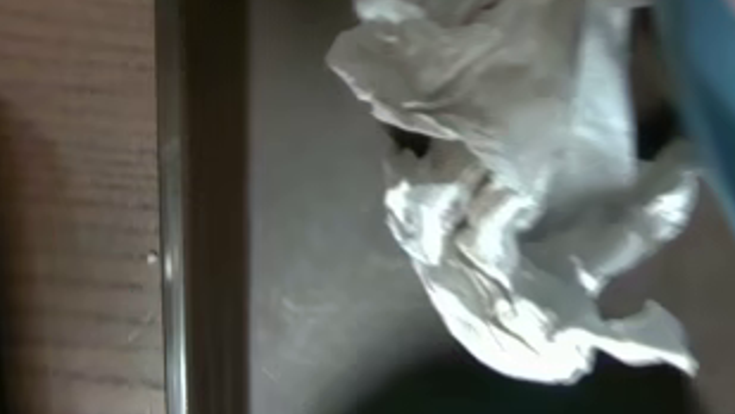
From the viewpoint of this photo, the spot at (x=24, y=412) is 18.8cm away.
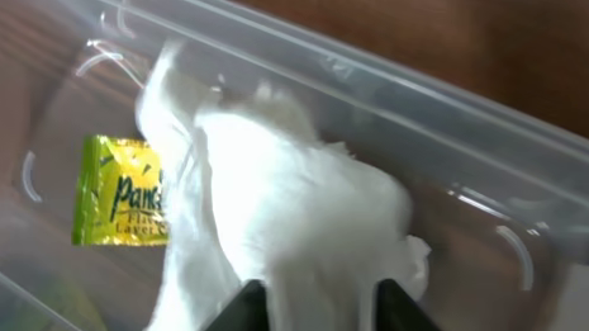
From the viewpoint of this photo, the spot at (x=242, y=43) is 14.8cm away.
